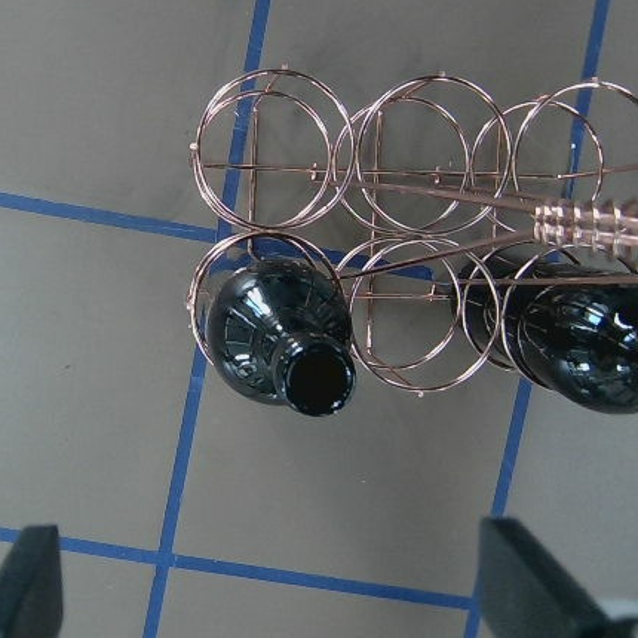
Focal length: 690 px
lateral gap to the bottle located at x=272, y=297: right 1.5 centimeters
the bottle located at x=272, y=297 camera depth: 32.4 centimeters
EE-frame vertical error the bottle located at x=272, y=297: up 3.6 centimeters
